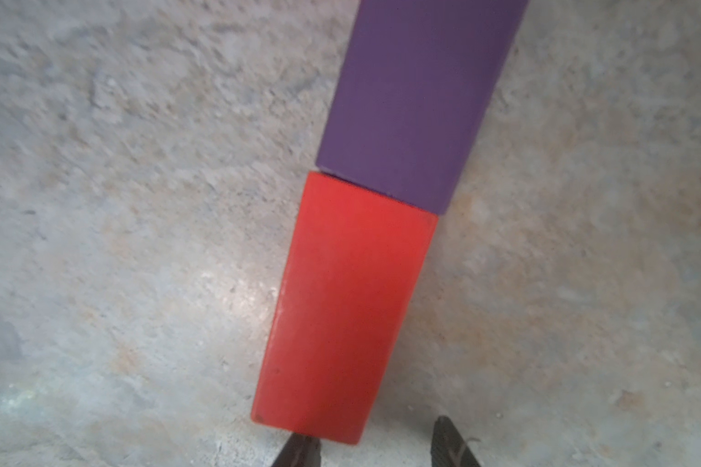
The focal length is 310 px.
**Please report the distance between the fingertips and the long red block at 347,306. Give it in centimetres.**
4.6 centimeters

